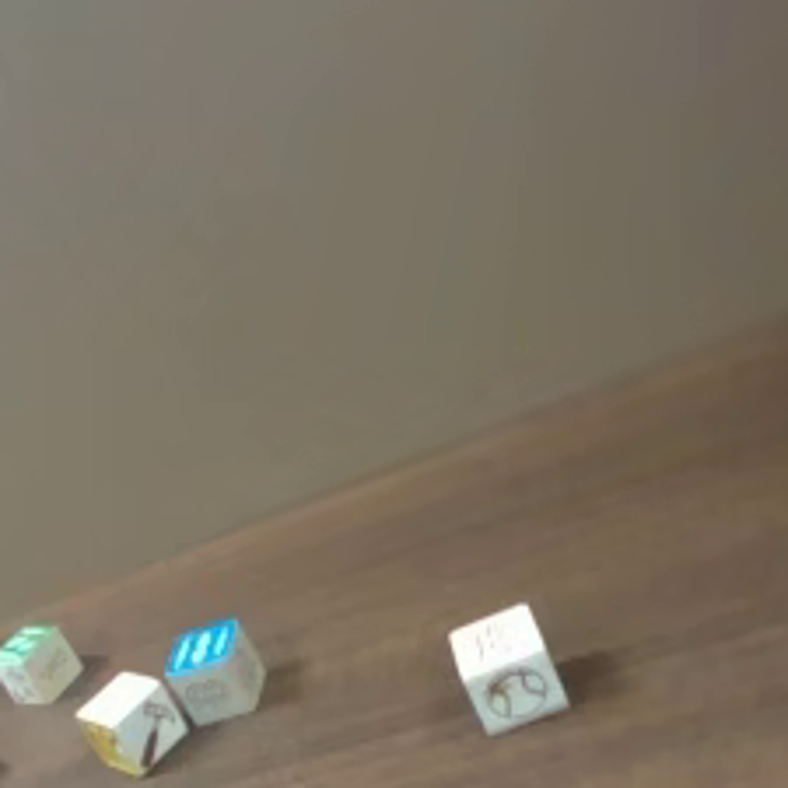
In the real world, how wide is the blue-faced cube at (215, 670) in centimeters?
3.7cm
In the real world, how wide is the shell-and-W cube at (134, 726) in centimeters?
3.9cm
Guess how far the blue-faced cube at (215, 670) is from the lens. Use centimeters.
47.4cm
